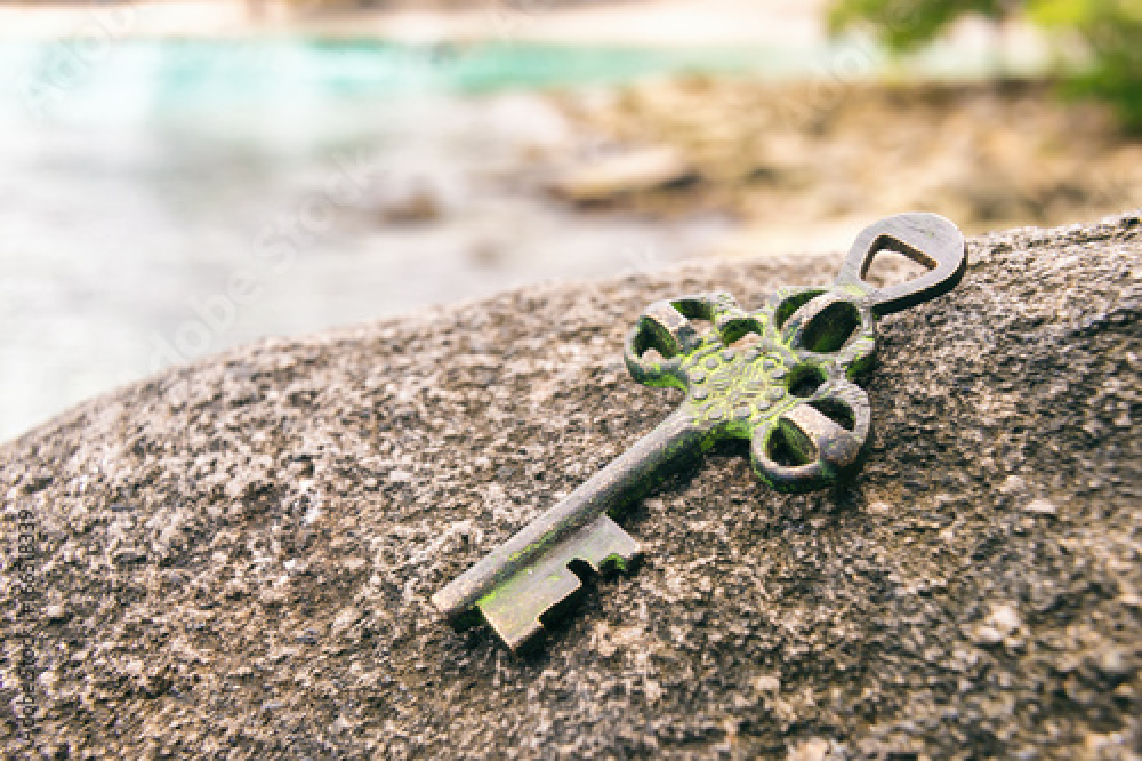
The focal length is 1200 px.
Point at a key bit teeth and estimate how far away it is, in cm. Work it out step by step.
Location: (553, 581)
Opposite edges: (492, 627), (624, 531)
Size in pixels = √((624 - 492)² + (627 - 531)²) = 163 px
Physical size ≈ 3.1 cm
Depth = focal length · physical size / size in pixels = 1200 · 3.1 / 163 = 22.8 cm
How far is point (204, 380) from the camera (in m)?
0.29
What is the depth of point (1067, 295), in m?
0.24
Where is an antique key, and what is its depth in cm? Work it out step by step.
Location: (720, 401)
Opposite edges: (455, 625), (953, 227)
Size in pixels = √((953 - 455)² + (625 - 227)²) = 638 px
Physical size ≈ 12.6 cm
Depth = focal length · physical size / size in pixels = 1200 · 12.6 / 638 = 23.7 cm
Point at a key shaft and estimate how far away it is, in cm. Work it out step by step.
Location: (576, 526)
Opposite edges: (451, 622), (702, 428)
Size in pixels = √((702 - 451)² + (622 - 428)²) = 317 px
Physical size ≈ 6.1 cm
Depth = focal length · physical size / size in pixels = 1200 · 6.1 / 317 = 23.1 cm
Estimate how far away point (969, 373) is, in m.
0.24
